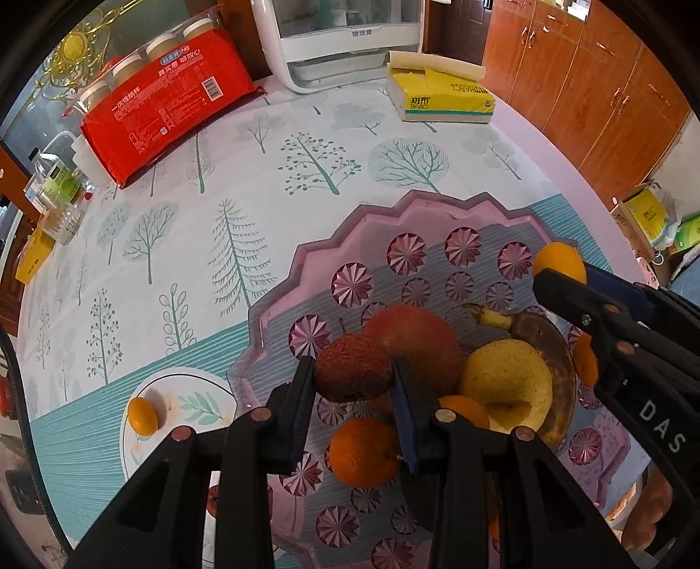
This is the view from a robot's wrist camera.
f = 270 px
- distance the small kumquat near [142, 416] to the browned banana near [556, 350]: 13in
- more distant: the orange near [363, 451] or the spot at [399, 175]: The spot at [399, 175]
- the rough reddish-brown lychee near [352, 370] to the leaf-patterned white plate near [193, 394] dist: 7in
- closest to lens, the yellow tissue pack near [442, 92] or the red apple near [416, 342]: The red apple
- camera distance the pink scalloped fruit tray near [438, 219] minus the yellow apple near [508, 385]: 2in
